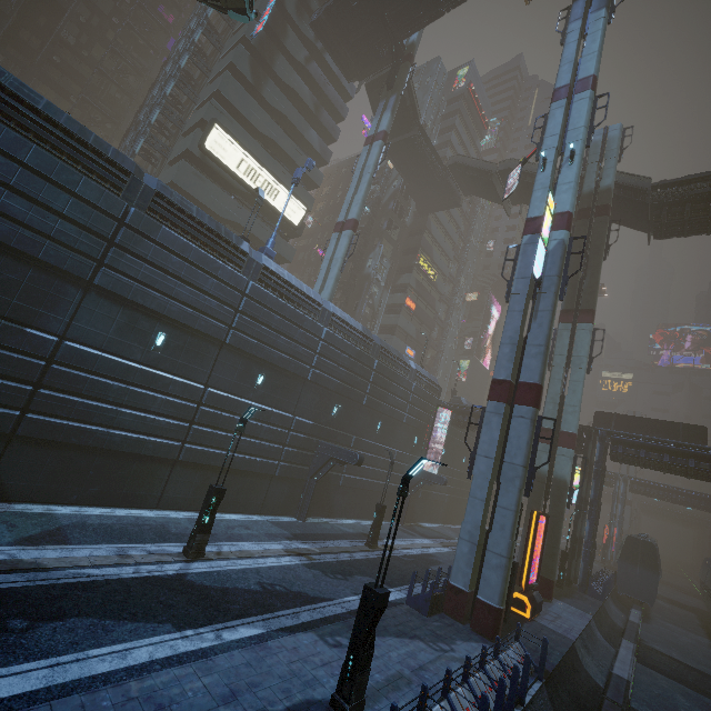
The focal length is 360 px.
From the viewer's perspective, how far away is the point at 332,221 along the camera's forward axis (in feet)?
173

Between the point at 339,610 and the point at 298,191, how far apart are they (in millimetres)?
34196

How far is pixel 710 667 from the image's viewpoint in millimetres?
21922

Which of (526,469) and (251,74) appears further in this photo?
(251,74)

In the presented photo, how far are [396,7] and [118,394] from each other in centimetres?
3765

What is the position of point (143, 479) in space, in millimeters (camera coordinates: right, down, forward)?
(-9441, 5526, 15859)

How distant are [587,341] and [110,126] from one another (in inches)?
2345

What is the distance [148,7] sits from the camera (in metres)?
47.1

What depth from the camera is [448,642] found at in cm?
1228

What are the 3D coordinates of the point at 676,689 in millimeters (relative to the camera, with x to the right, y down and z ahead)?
(15383, 16023, 17062)

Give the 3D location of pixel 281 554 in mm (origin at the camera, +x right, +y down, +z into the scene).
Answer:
(-3229, 8716, 15539)

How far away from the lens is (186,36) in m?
35.8

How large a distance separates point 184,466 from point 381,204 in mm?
40747

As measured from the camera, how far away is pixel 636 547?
30484 mm

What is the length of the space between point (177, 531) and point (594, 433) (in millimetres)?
32202

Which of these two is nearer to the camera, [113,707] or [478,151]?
[113,707]

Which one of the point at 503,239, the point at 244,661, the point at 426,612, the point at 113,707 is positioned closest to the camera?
the point at 113,707

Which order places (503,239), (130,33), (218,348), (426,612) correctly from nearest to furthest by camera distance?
1. (426,612)
2. (218,348)
3. (130,33)
4. (503,239)

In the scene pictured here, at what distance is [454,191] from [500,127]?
49.9 meters

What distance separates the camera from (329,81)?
3869cm

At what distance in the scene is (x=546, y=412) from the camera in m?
24.8

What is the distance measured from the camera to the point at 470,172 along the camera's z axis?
3966cm
